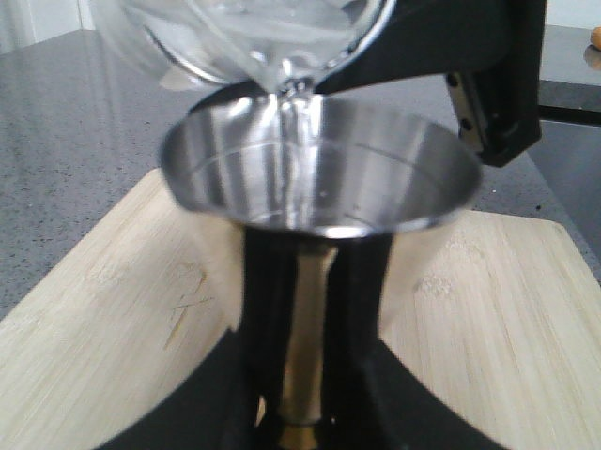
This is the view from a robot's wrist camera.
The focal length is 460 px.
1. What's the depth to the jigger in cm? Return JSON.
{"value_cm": 8.5}
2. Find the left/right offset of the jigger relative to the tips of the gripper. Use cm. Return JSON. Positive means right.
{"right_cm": 0.4}
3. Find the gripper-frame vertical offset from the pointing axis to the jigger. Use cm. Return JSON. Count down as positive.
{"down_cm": -4.3}
